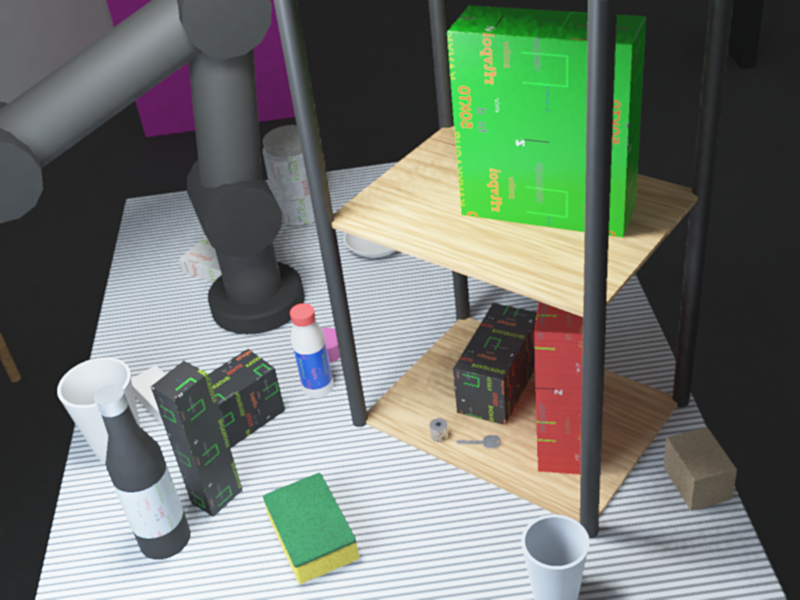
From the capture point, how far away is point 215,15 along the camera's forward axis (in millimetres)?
1154

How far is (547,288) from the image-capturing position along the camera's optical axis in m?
0.950

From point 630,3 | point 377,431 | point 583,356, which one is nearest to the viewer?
point 583,356

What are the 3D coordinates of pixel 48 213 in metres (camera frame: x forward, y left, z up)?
(3.411, 1.194, 0.294)

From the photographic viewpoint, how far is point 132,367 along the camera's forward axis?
1.398 metres

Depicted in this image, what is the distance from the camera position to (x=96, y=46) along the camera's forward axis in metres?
1.163

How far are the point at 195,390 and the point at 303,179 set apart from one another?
582 millimetres

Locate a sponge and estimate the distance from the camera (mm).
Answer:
(310, 527), 1101 mm

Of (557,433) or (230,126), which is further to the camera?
(230,126)

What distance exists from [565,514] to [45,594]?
1.912 ft

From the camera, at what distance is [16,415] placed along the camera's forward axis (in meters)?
2.632

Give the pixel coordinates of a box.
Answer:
[538,115]

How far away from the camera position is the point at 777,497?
217.9 centimetres

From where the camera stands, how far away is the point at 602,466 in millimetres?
1166

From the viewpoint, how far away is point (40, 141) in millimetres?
1158

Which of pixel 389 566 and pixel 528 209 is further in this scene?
pixel 389 566

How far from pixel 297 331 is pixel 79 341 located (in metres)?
1.780

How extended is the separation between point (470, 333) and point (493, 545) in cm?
35.2

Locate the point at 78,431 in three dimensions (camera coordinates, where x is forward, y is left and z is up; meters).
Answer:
(1.308, 0.419, -0.171)
